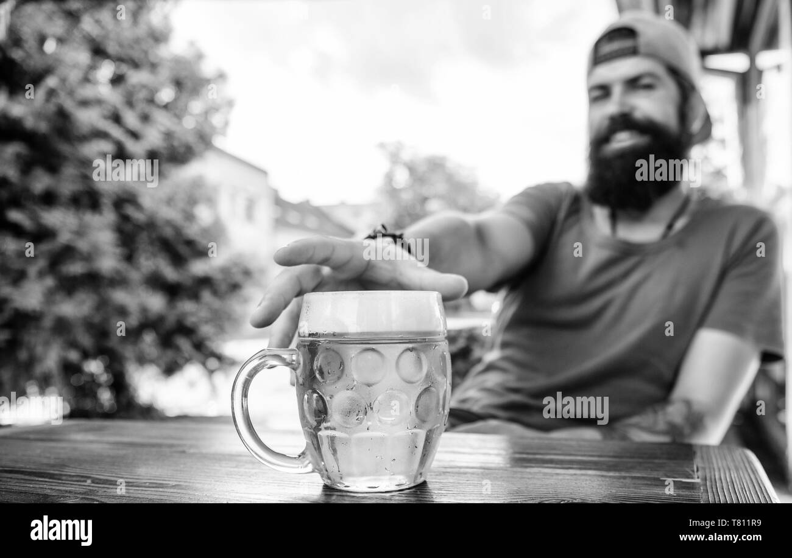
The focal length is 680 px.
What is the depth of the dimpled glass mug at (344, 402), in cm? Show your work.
Edge pixels: (231, 391), (450, 391)
Physical size: about 16.3 cm
Size in the image = 450 - 231 = 219 px
Distance = focal length * physical size / size in the image = 680 * 16.3 / 219 = 50.6 cm
